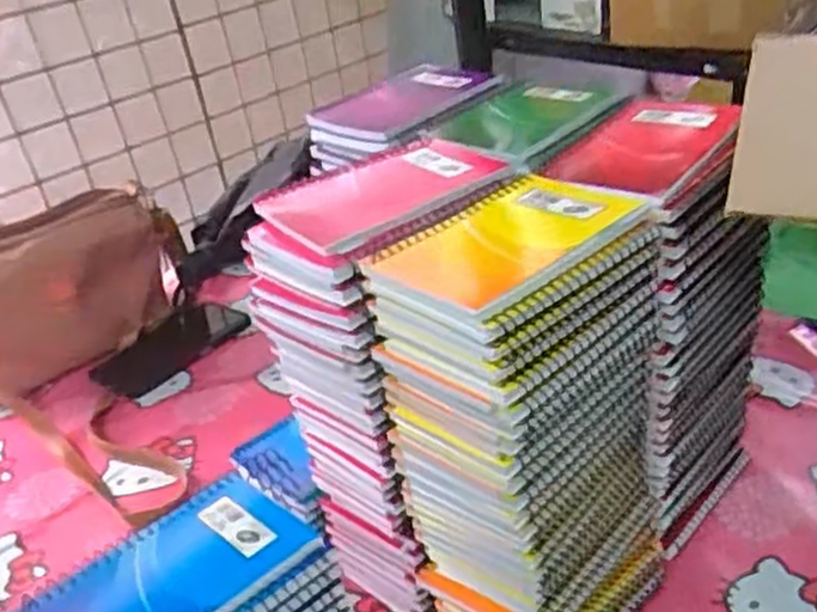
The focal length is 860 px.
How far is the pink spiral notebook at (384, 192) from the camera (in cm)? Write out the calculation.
Edges: (287, 237), (500, 159)
Actual span: about 13.2 cm
Span in the image = sqrt((500 - 287)^2 + (237 - 159)^2) = 227 px
Depth = focal length * actual span / span in the image = 860 * 13.2 / 227 = 50.0 cm
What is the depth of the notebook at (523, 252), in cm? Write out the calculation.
Edges: (364, 272), (648, 207)
Actual span: about 14.8 cm
Span in the image = sqrt((648 - 364)^2 + (272 - 207)^2) = 291 px
Depth = focal length * actual span / span in the image = 860 * 14.8 / 291 = 43.7 cm
